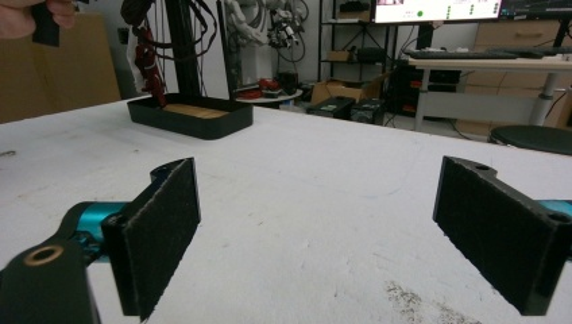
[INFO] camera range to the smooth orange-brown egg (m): no smooth orange-brown egg in this image
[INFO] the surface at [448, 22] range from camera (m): 1.47
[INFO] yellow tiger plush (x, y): no yellow tiger plush in view
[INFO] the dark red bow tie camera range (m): dark red bow tie not visible
